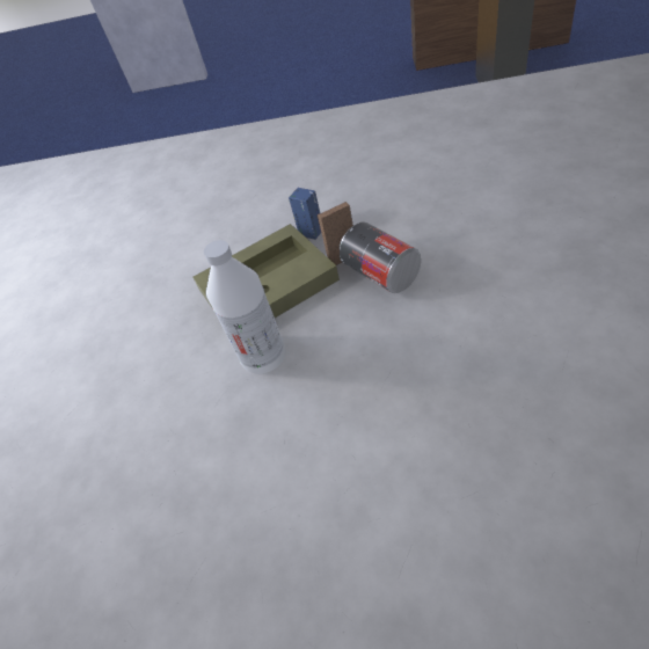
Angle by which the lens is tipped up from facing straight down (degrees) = 42
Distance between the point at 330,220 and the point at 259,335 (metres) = 0.22
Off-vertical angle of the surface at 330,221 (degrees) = 1
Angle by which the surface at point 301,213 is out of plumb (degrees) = 0
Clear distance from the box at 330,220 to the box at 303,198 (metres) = 0.07
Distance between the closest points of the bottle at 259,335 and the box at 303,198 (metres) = 0.22
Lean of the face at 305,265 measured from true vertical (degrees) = 90
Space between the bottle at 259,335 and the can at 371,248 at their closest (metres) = 0.16
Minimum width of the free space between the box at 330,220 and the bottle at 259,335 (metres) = 0.16
